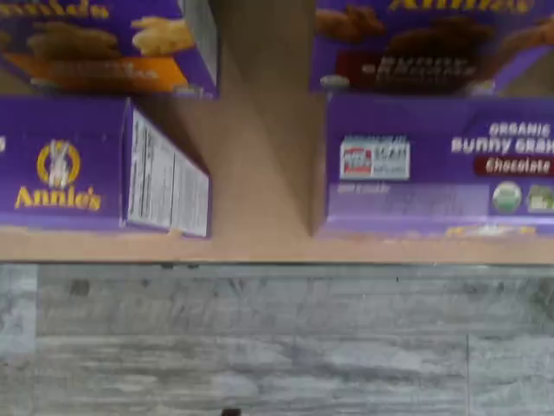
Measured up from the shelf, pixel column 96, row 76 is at 4.8 cm.
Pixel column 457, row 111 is 20.2 cm above the shelf.
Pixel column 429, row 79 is 4.0 cm above the shelf.
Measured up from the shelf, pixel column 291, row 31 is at 0.0 cm.
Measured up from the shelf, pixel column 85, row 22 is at 12.6 cm.
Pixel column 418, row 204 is 20.1 cm above the shelf.
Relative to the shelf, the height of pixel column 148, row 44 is 10.0 cm.
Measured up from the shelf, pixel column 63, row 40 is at 10.4 cm.
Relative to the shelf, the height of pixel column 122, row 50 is 9.0 cm.
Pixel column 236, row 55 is 0.0 cm above the shelf.
